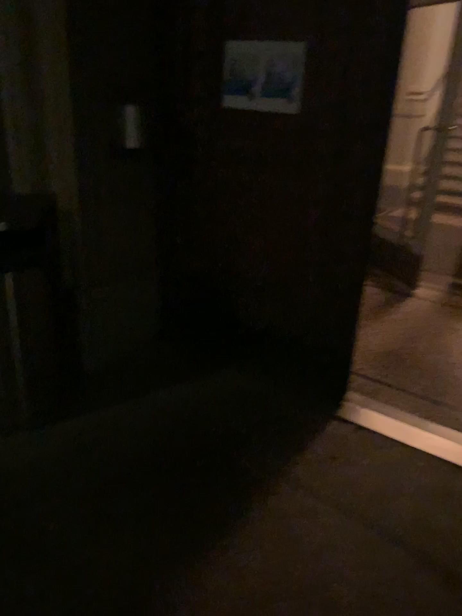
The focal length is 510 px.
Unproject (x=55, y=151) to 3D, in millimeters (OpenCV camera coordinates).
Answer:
(-827, -709, 2432)

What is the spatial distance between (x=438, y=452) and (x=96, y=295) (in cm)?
191

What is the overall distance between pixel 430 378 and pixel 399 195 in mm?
1588

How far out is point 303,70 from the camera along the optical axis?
2.25 meters

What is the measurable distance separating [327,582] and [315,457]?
63 centimetres

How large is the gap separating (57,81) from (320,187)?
4.21 ft

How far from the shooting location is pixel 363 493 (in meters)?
2.12

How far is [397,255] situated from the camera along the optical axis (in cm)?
412

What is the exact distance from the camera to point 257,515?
199 cm

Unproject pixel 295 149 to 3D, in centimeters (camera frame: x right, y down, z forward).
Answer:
(31, -71, 239)

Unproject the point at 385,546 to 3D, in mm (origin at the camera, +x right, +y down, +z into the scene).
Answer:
(570, 901, 1889)

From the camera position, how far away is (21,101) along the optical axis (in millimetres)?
2367

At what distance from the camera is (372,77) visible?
2076 millimetres

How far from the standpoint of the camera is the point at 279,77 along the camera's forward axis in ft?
7.64

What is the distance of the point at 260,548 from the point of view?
72.9 inches

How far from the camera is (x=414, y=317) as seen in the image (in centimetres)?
381
